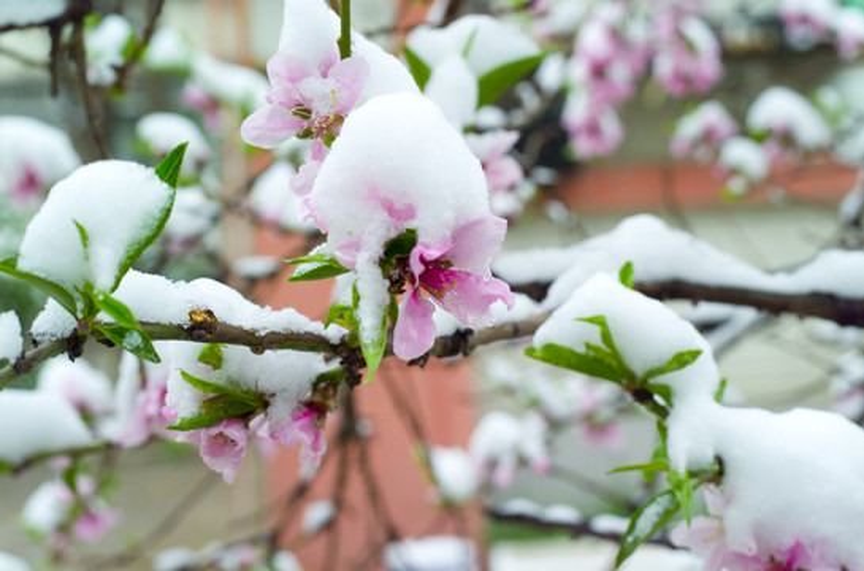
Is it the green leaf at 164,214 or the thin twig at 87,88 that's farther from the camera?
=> the thin twig
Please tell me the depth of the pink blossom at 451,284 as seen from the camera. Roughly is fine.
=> about 26cm
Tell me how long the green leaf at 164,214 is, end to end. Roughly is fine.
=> about 4cm
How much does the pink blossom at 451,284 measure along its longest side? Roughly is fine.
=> about 4cm
